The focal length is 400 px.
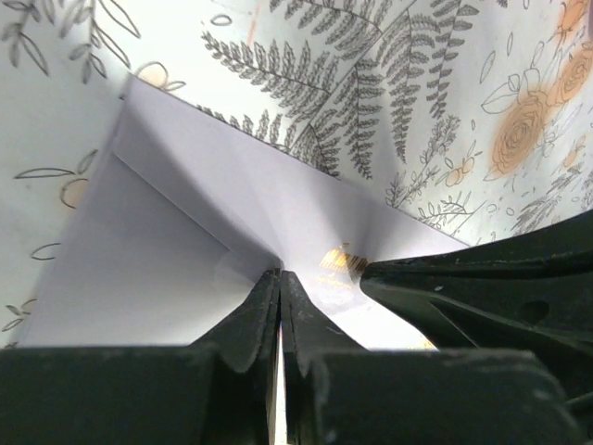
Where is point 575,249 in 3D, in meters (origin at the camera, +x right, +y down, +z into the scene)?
(0.077, 0.008, 0.112)

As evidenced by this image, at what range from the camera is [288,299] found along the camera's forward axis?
108 millimetres

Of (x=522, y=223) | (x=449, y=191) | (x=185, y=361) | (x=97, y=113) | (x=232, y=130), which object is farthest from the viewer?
(x=522, y=223)

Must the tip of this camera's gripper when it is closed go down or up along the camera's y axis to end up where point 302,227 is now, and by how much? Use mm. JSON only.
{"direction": "up", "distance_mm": 18}

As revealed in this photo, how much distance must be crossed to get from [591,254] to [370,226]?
80mm

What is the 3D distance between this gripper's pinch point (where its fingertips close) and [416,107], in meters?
0.082

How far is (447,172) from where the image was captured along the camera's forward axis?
185 mm

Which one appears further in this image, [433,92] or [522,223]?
[522,223]

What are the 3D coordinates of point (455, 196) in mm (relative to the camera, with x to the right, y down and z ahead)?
(78, -13, 199)

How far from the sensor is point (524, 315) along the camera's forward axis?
113mm

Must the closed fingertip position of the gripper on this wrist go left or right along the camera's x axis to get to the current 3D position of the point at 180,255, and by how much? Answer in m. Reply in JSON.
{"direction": "left", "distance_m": 0.030}

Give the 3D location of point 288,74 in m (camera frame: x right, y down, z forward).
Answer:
(-0.002, -0.042, 0.115)

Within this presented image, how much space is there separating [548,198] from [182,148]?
0.255 metres

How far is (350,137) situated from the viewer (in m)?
0.140

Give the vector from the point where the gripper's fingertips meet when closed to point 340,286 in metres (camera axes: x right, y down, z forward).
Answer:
(0.026, 0.008, 0.032)

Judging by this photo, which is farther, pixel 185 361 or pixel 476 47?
pixel 476 47

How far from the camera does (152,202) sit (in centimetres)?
11.0

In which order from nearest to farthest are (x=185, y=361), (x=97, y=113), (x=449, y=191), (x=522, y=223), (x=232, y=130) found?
(x=185, y=361) → (x=97, y=113) → (x=232, y=130) → (x=449, y=191) → (x=522, y=223)

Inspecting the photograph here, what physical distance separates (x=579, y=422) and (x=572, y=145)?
0.615 ft

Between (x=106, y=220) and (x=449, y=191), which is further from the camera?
(x=449, y=191)

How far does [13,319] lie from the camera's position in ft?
0.341

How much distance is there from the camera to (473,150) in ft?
0.619

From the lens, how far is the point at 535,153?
0.732ft

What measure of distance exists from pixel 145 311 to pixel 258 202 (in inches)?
2.01

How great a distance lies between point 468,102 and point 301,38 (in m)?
0.090

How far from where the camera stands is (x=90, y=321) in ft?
0.386

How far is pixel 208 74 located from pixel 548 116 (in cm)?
19.0
